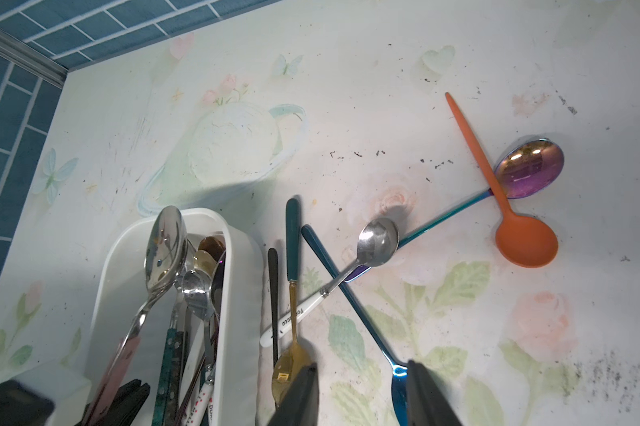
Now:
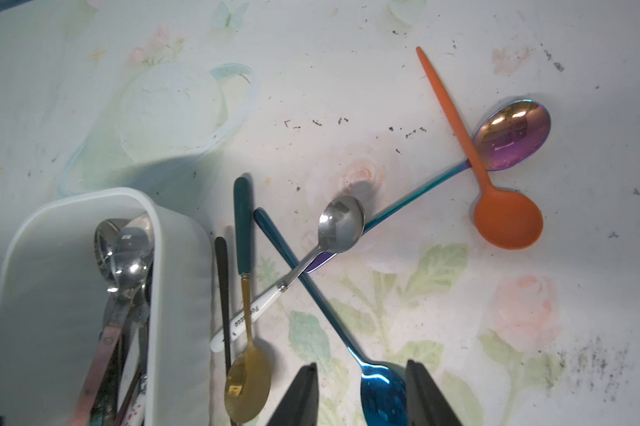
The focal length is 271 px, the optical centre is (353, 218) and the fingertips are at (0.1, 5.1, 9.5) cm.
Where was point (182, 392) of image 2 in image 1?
[238, 383]
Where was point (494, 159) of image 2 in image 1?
[513, 189]
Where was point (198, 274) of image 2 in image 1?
[252, 280]
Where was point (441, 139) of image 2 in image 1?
[467, 170]
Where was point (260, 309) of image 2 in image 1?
[304, 311]
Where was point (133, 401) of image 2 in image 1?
[195, 389]
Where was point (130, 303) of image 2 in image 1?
[195, 303]
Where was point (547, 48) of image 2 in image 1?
[562, 94]
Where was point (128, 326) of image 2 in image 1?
[190, 324]
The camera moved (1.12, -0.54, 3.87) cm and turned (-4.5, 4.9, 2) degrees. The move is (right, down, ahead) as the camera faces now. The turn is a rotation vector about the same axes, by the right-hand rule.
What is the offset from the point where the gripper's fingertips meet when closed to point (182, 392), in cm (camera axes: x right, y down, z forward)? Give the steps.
In image 1: (238, 383)
Lens distortion: small
Corrected for the turn = (238, 383) rotated by (4.5, -4.9, -2) degrees = (221, 365)
Disparity in x = 221 - 182 = 39 px
Pixels from centre = 221 - 353 = -132 px
Depth = (focal length · move right - pixels from centre · move ahead) / disparity = (271 · 1.12 - (-132) · 3.87) / 39 = (303.52 - (-510.84)) / 39 = 814.36 / 39 = 20.9 cm
Right of the camera ≈ -13.3 cm
Down from the camera ≈ 12.6 cm
Offset = (right, down, depth) - fingertips = (-13.3, 12.6, 20.9) - (0.1, 5.1, 9.5) = (-13.4, 7.5, 11.4) cm
Between the fingers? no
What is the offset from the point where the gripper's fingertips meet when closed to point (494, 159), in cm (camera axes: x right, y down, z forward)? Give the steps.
In image 1: (513, 189)
Lens distortion: small, but non-square pixels can throw off triangulation
Estimated depth ≈ 20.2 cm
Right of the camera ≈ 10.5 cm
Down from the camera ≈ -4.2 cm
Offset = (right, down, depth) - fingertips = (10.5, -4.2, 20.2) - (0.1, 5.1, 9.5) = (10.4, -9.3, 10.7) cm
Between the fingers? no
